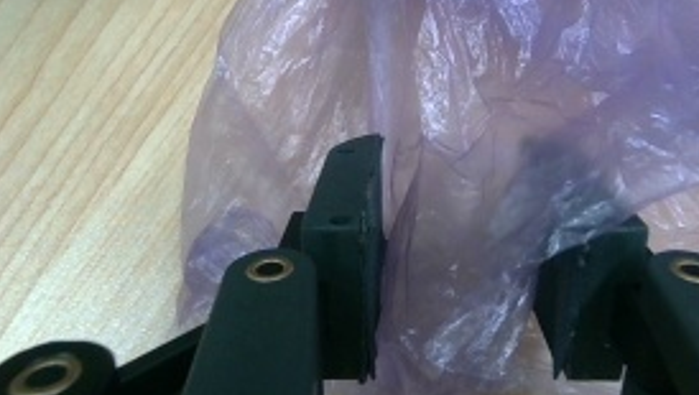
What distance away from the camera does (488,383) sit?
85mm

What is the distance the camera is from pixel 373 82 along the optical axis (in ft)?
0.371

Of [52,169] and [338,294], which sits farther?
[52,169]

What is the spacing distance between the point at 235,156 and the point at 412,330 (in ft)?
0.152

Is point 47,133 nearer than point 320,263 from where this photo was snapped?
No

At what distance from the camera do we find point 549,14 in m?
0.122

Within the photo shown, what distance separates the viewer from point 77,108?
0.131 metres

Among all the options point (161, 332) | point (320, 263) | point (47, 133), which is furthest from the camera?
point (47, 133)

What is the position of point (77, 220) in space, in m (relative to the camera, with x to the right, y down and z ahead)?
(-0.055, 0.005, 0.119)

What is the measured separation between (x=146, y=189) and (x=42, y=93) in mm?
38

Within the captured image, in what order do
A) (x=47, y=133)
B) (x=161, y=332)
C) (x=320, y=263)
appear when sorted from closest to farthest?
1. (x=320, y=263)
2. (x=161, y=332)
3. (x=47, y=133)

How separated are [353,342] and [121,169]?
0.072 metres

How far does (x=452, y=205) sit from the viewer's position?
97 millimetres

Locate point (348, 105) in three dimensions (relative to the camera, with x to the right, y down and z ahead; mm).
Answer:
(0, -18, 111)

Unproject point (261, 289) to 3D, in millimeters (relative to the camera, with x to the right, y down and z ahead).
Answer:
(-10, 11, 68)

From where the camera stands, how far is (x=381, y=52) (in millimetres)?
117

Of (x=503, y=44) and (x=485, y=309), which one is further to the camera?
(x=503, y=44)

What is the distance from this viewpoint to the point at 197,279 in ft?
0.344

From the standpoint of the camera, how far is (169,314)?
0.108m

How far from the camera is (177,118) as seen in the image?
127 millimetres

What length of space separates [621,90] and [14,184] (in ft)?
0.421
